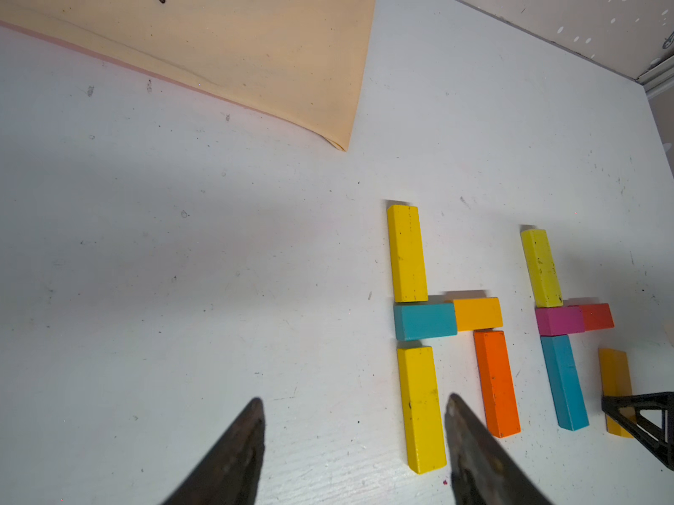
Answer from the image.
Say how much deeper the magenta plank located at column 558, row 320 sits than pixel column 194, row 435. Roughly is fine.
0.11 metres.

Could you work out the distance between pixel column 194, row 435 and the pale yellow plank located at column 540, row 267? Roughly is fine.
0.38 metres.

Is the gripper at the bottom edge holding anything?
No, its two black fingers are open and appear to hold nothing.

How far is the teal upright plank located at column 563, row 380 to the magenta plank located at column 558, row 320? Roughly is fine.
0.06 metres.

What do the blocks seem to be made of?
Painted wood, it seems.

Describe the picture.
Colorful blocks are arranged in two similar shapes on a scuffed white surface, with a tan sheet at the top, open black gripper fingers at the bottom and another black gripper at the right.

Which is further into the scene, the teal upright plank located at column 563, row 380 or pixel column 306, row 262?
The teal upright plank located at column 563, row 380.

